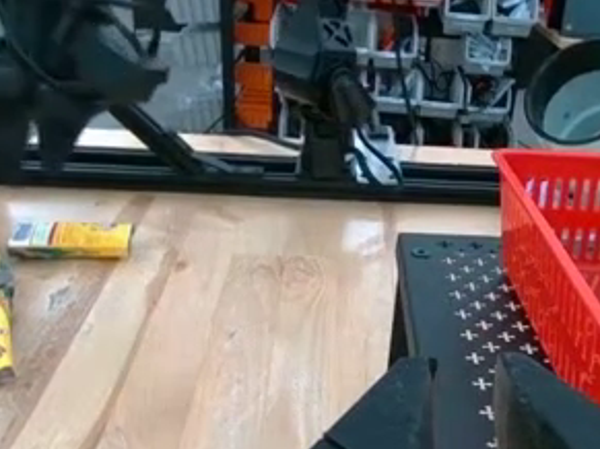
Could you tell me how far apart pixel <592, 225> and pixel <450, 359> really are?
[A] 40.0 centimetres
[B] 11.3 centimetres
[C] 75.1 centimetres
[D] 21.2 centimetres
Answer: B
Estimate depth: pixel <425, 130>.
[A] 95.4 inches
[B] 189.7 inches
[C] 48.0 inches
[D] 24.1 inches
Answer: A
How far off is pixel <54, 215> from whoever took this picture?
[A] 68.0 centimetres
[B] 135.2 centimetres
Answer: A
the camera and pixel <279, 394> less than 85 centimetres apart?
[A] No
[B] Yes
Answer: B
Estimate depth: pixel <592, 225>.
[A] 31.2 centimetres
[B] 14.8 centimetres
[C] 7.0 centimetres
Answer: A
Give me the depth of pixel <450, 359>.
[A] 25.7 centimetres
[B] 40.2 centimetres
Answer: A
